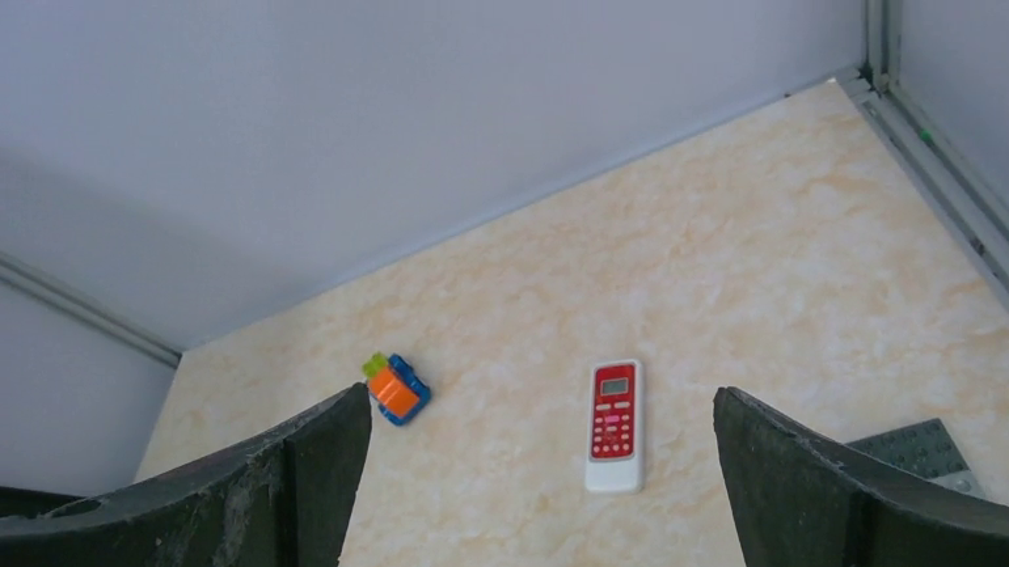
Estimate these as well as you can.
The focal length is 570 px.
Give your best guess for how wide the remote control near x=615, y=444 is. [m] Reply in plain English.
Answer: To fit around the remote control near x=615, y=444, the fingers should spread 0.050 metres.
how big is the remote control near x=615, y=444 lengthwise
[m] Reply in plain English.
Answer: Along its longest axis, the remote control near x=615, y=444 measures 0.130 metres.
